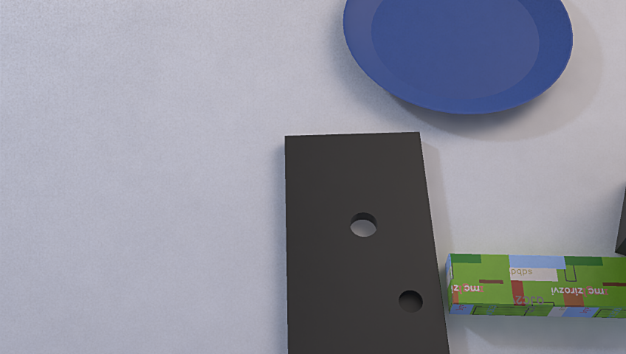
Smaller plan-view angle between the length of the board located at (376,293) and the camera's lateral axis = 88°
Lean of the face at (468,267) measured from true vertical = 90°
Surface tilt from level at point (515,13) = 0°
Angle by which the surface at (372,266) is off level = 0°
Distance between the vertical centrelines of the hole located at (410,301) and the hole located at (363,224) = 6 centimeters
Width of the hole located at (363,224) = 2 centimeters
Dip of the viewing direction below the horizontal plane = 58°
